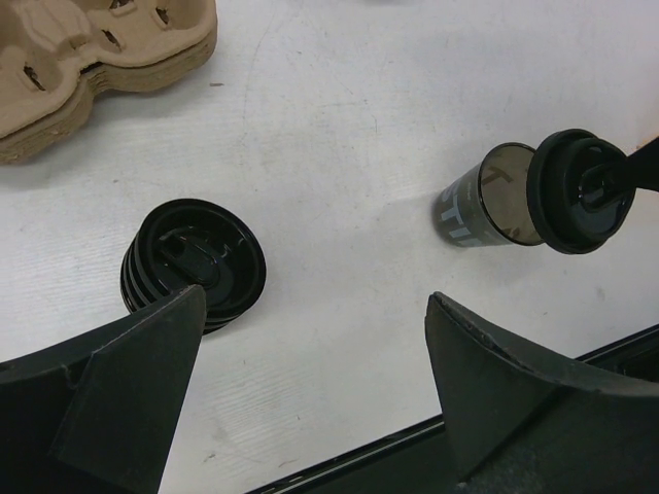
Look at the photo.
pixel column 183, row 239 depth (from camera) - 277 mm
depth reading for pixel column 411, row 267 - 395 mm
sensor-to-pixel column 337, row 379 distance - 356 mm
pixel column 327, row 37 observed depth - 406 mm
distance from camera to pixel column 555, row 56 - 502 mm
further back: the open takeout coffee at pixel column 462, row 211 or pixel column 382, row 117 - pixel column 382, row 117
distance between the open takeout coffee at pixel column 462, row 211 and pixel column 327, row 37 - 224 mm
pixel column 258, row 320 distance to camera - 343 mm
